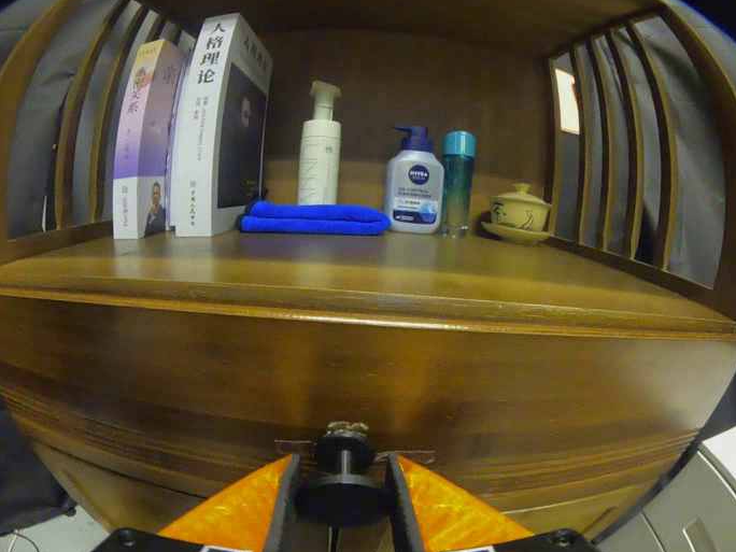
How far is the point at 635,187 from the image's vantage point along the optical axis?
0.266 meters

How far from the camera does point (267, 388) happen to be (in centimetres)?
13.1

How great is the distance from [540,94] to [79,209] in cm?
60.7

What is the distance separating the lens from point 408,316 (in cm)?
13.2

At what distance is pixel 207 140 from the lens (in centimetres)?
25.1

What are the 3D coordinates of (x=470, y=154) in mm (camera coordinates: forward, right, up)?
(357, 112, 156)

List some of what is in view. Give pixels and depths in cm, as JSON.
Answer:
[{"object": "saucer", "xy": [518, 235], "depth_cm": 38.6}, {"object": "dark round knob", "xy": [343, 496], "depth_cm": 9.8}, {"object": "white pump bottle", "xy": [321, 152], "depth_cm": 34.8}, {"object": "teal bottle", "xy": [457, 183], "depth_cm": 36.9}, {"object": "countertop", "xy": [354, 270], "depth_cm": 17.0}, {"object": "folded blue cloth", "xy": [314, 218], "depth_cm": 31.0}]

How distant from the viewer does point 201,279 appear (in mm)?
138

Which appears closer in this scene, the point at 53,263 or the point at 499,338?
the point at 499,338

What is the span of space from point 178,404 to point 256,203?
0.225 m

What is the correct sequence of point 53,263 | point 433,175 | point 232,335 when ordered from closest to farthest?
point 232,335, point 53,263, point 433,175

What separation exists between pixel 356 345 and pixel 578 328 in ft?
0.313

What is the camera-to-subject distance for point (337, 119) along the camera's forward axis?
17.33 inches

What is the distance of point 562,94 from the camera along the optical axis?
1.264 ft

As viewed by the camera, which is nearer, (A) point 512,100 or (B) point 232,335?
(B) point 232,335

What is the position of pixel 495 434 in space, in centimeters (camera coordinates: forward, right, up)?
(13.8, 6.0, -8.1)

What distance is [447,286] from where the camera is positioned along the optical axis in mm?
152

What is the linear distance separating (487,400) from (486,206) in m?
0.390
